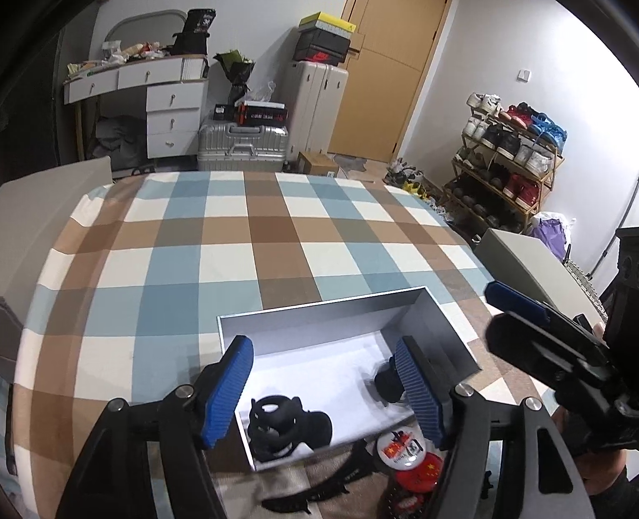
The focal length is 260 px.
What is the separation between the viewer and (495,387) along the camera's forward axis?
0.220 meters

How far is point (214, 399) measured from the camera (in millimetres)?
67

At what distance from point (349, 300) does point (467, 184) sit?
170.2 centimetres

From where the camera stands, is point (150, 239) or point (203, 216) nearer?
point (150, 239)

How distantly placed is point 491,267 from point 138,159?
1.834m

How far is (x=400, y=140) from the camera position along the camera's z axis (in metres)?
2.184

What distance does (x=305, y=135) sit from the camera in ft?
4.753

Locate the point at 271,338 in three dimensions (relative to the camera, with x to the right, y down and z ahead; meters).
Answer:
(-0.037, 0.060, 0.189)

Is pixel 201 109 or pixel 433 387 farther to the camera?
pixel 201 109

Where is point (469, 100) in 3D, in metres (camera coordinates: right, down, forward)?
(0.951, -1.051, 1.211)

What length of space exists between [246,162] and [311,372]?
49.27 inches

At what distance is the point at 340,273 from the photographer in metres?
0.309

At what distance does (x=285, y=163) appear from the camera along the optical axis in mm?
1542

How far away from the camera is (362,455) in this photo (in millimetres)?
146

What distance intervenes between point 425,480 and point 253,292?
235 millimetres

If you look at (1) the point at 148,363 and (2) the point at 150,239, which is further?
(2) the point at 150,239

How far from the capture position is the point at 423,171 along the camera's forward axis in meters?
2.077

